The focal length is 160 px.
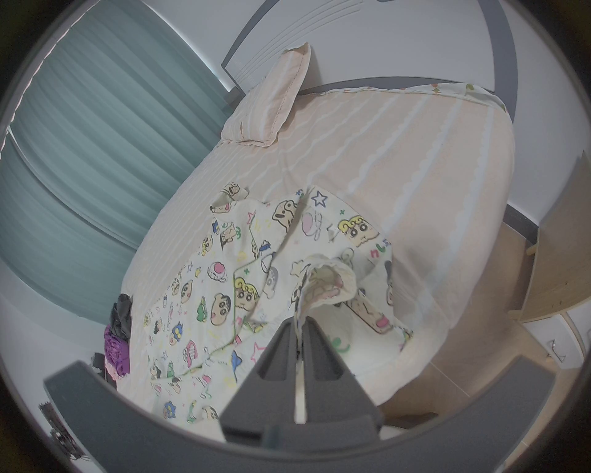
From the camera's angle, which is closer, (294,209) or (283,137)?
(294,209)

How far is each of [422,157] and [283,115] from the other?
0.466m

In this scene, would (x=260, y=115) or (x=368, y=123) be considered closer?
(x=368, y=123)

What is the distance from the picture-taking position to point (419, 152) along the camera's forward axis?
0.192 m

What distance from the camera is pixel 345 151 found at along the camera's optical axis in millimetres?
270

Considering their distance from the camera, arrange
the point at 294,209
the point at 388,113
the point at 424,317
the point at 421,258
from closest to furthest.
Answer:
the point at 424,317
the point at 421,258
the point at 294,209
the point at 388,113

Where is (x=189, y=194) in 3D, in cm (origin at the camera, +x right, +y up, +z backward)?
(-54.5, 22.0, -71.3)

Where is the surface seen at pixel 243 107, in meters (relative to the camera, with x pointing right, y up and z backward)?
(-0.272, 0.690, -0.682)

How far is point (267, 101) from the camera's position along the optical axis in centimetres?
43.7

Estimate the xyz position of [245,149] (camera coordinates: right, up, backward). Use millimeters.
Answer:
(-190, 332, -548)

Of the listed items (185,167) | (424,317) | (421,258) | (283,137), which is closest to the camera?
(424,317)

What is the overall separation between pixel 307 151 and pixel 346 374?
37.3 centimetres

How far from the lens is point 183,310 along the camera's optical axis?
0.911 feet

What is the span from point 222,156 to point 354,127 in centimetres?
65.7

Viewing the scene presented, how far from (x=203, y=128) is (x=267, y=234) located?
1.602 m

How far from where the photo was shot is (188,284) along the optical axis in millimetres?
307

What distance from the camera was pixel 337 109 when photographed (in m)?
0.378

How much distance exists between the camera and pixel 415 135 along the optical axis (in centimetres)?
20.8

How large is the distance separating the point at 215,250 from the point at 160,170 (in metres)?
1.447

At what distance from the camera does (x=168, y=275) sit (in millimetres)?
398

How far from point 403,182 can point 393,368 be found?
0.220 meters

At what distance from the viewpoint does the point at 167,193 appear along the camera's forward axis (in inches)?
48.45
